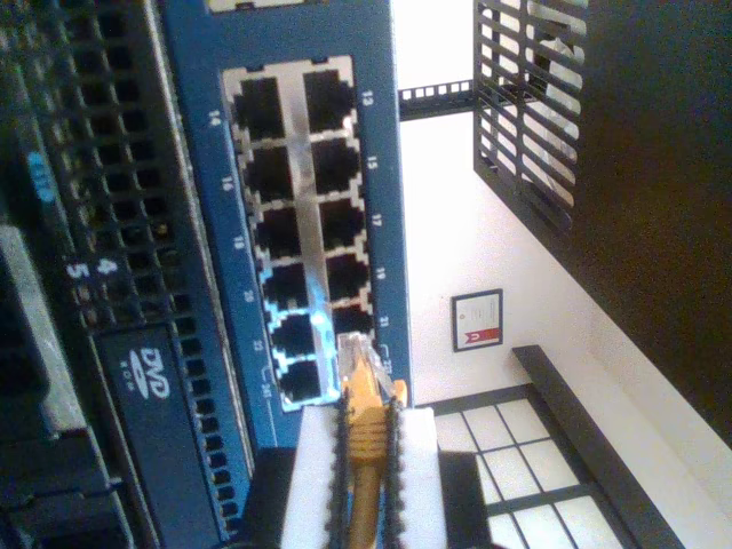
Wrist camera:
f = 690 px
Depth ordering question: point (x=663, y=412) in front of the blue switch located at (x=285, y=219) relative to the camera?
No.
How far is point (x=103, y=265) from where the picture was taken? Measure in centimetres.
The camera is 13 cm from point (x=103, y=265).
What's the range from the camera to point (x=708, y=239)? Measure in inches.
Approximately 11 in.
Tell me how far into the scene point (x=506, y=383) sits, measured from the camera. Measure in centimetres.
Roughly 470 cm from the viewpoint.
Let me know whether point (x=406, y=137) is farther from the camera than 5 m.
No.
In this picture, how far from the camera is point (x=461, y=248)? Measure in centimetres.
Looks like 393 cm.
